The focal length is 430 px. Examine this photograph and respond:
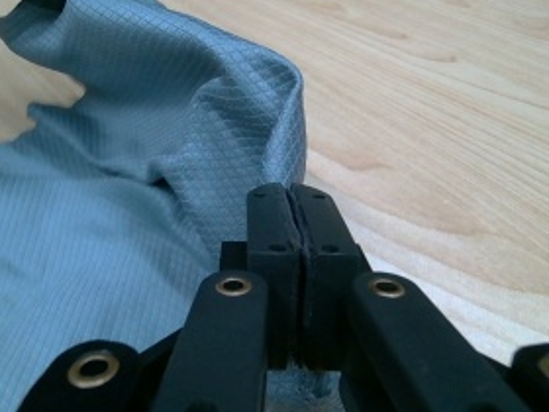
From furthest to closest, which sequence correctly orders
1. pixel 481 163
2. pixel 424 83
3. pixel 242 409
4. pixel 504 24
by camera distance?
pixel 504 24 → pixel 424 83 → pixel 481 163 → pixel 242 409

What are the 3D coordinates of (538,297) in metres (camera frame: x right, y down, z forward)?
(0.100, 0.035, 0.168)

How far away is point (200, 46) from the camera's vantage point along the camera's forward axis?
0.132 m

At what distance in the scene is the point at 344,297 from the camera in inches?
3.04

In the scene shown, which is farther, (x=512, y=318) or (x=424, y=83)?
(x=424, y=83)

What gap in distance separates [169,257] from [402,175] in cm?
11.2

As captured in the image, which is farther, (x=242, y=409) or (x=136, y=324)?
(x=136, y=324)

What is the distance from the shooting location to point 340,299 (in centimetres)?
7.9

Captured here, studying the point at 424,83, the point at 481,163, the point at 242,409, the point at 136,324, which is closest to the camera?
the point at 242,409

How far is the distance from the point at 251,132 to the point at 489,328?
11.3 cm

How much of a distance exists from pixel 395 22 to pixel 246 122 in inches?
7.51

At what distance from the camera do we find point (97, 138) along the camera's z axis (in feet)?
0.649

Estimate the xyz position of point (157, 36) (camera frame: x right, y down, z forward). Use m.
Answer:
(-0.039, -0.057, 0.140)

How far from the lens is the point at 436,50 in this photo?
25.7cm

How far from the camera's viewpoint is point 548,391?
0.182ft

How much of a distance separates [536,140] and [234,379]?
21.8cm

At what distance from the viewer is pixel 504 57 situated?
25.4cm

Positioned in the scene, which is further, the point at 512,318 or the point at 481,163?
the point at 481,163

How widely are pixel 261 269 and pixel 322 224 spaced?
0.72 inches

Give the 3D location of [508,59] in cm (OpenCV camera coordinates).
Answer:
(13.5, -8.5, 25.3)

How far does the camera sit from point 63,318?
15.5cm

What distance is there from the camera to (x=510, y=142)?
215 millimetres
